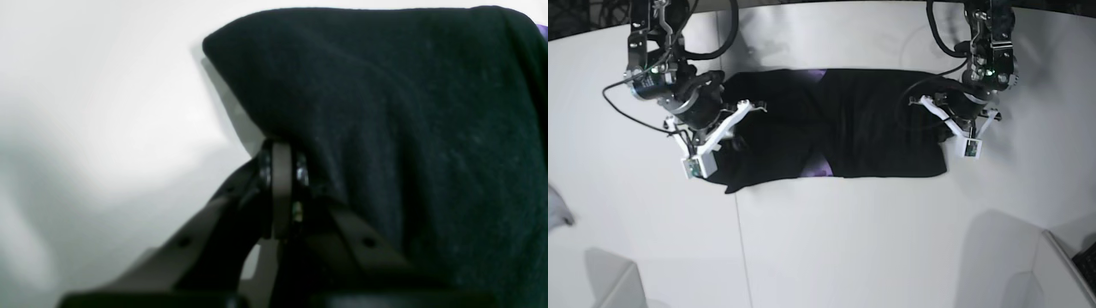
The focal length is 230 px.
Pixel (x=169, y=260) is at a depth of 5.6 cm.
